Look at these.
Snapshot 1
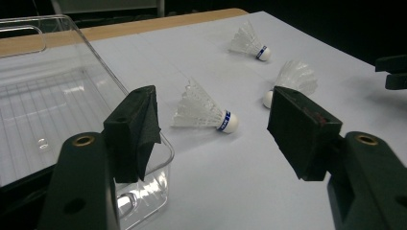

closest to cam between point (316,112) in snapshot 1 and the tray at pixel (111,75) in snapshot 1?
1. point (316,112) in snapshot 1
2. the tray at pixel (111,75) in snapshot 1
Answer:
1
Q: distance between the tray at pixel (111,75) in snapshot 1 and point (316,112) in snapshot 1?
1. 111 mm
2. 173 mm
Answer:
2
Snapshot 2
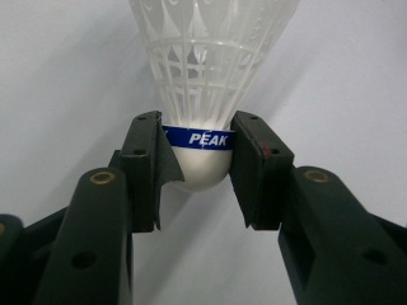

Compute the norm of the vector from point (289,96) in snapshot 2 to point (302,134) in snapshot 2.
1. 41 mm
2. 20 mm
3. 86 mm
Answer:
2
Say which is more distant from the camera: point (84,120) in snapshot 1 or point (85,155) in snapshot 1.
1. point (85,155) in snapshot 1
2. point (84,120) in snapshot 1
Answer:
2
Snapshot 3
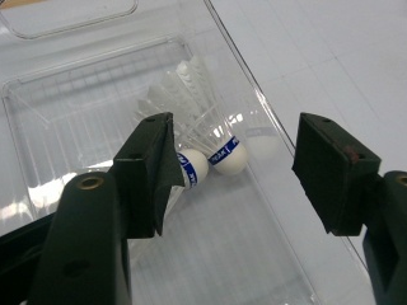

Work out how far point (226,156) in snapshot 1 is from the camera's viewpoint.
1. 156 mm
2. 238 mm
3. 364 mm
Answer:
2
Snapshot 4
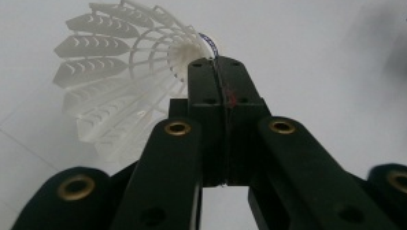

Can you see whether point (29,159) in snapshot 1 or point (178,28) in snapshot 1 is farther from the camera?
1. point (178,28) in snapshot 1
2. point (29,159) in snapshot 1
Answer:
1
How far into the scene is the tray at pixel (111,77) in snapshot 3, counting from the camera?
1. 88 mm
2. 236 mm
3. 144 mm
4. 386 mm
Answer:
2
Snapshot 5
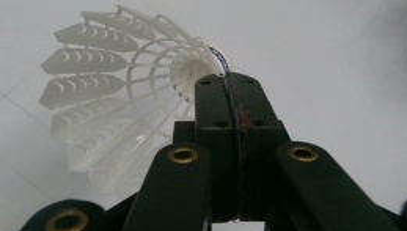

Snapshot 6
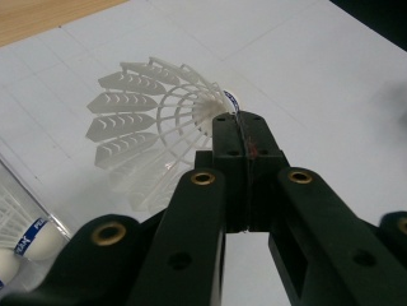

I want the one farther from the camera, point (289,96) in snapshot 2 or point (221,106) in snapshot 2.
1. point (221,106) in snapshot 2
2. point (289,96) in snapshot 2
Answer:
2
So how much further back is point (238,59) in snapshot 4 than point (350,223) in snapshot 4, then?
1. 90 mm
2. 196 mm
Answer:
2
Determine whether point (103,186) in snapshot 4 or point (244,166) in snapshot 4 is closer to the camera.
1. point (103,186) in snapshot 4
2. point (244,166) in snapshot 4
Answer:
1
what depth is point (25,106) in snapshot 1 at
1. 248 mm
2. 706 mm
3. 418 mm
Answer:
1
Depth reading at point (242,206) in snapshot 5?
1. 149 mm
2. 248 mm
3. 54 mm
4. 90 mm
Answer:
4
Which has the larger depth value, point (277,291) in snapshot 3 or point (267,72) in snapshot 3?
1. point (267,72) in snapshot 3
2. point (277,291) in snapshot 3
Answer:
1
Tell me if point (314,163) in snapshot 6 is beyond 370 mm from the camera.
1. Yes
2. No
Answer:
2
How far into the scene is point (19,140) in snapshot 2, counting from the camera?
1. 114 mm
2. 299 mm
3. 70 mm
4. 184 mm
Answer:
1
